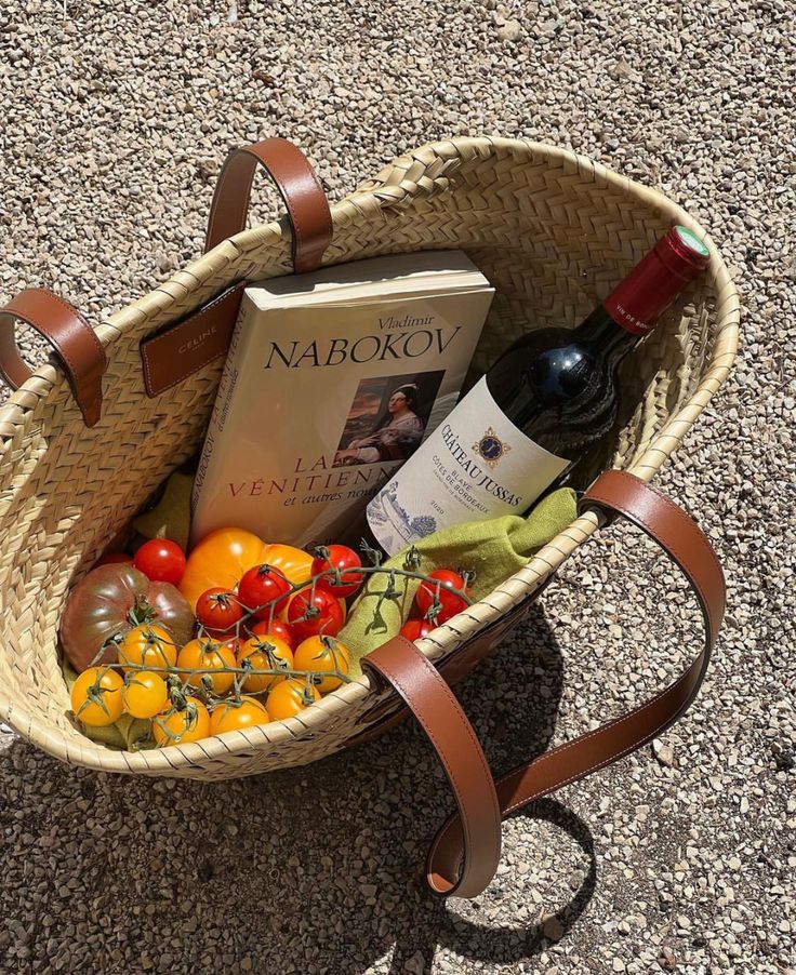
From the image, the width of the wine bottle is estimated at 7.5 cm.
The span of the hardcover book from edge to edge is 13.8 cm.
The physical width of the dark heirloom tomato at (118, 613) comes out to 7.5 cm.
Taking its longest dimension, the hardcover book measures about 24.2 cm.
Relative to the camera, the dark heirloom tomato at (118, 613) sits at a depth of 93.6 cm.
The green cloth napkin sits 92.8 cm from the camera.
